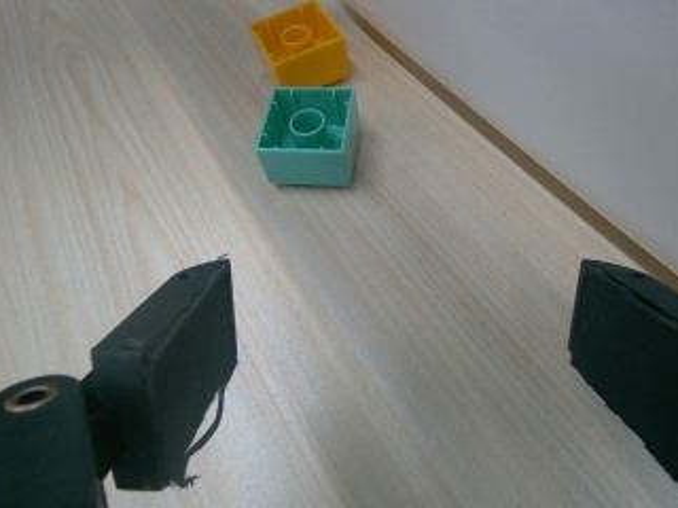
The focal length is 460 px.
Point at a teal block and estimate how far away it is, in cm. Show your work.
Location: (308, 142)
Opposite edges: (308, 87), (308, 185)
Apparent span = 185 - 87 = 98 px
Real span ≈ 3.6 cm
Distance = focal length · real span / apparent span = 460 · 3.6 / 98 = 16.9 cm
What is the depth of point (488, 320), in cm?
14.4
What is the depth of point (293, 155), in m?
0.159
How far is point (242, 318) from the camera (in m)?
0.152
